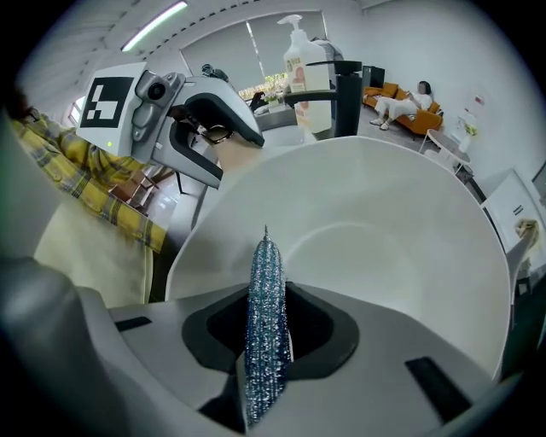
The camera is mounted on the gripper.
(1) From where the camera is, is the scrubber @ (265,282) the more distant one compared to the pan @ (384,223)? (yes/no)
Solution: No
(2) What's the front-to-back distance from pixel (256,167) to pixel (341,226), relative to the camera, in millimetres? Number only.
Solution: 32
(3) What's the z-distance of pixel (334,211) from the camera, in millimetres? Number only.
Solution: 153
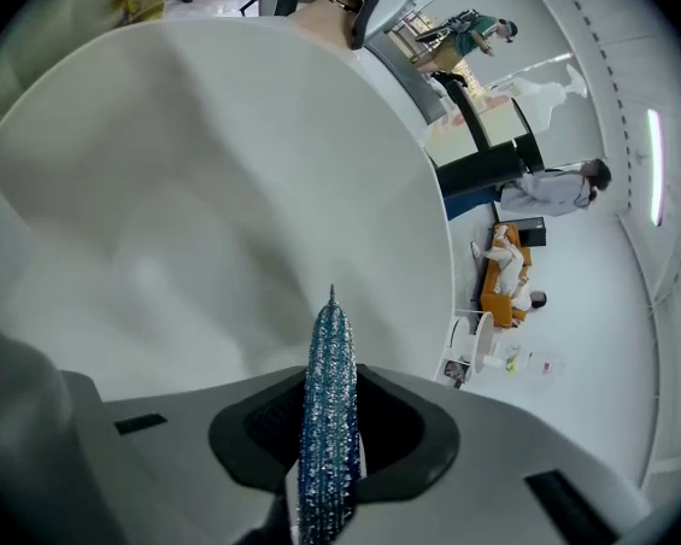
(4) From where the camera is, is pixel (168,274) the more distant one compared to pixel (476,159)? (yes/no)
Solution: No
(5) What's the z-distance of pixel (292,147) from the camera, in millimetres? Number only.
Solution: 126
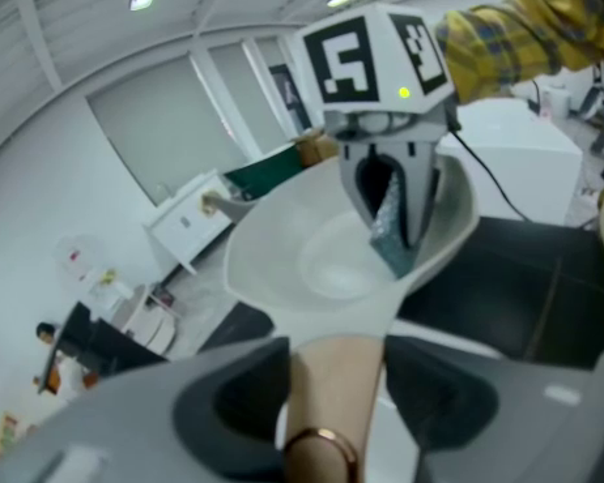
(6) From where the camera is, is pixel (232,81) the more distant one compared to pixel (390,364)? (yes/no)
Solution: Yes
(7) What's the z-distance of the tan handle @ (331,383) from the camera, in millimetres? Number only.
Solution: 83
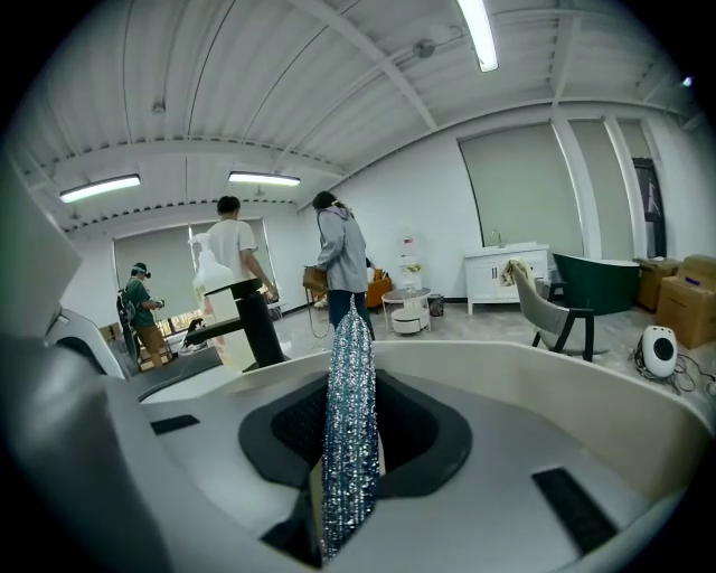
(8) From where the camera is, is pixel (436,180) the more distant one compared to the scrubber @ (349,414)? (yes/no)
Solution: Yes
(9) What's the z-distance of pixel (257,330) from the camera, in millimetres? Number only.
Solution: 251
